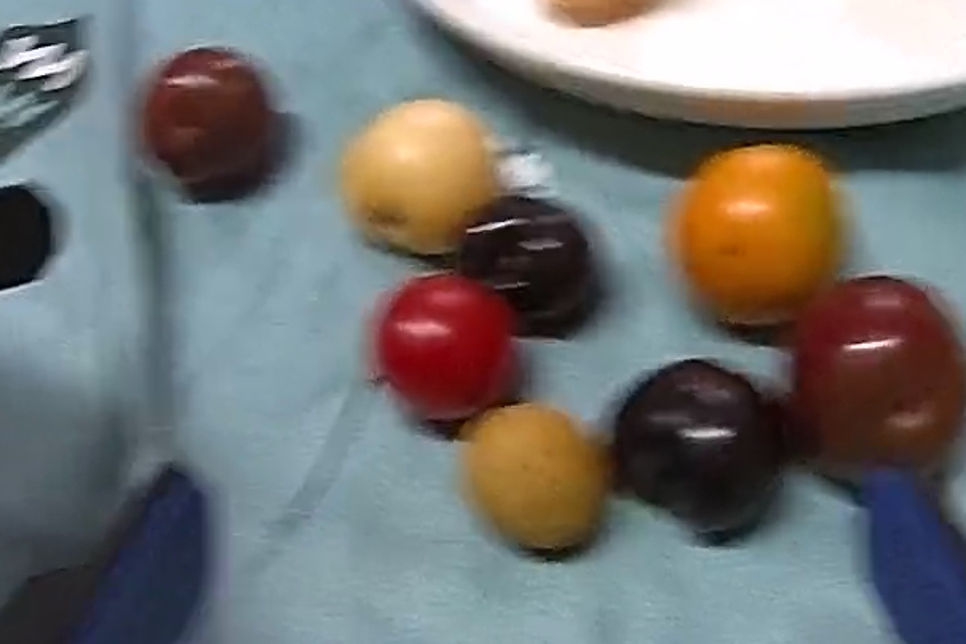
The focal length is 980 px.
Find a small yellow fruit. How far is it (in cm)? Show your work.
Position in the image: (537, 456)
Opposite edges: (482, 419), (593, 536)
Span in pixels = √((593 - 482)² + (536 - 419)²) = 161 px
Actual span ≈ 3.0 cm
Distance from the camera = focal length × actual span / span in pixels = 980 × 3.0 / 161 = 18.3 cm
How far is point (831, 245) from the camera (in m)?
0.201
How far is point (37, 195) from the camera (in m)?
0.165
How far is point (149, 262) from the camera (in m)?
0.253
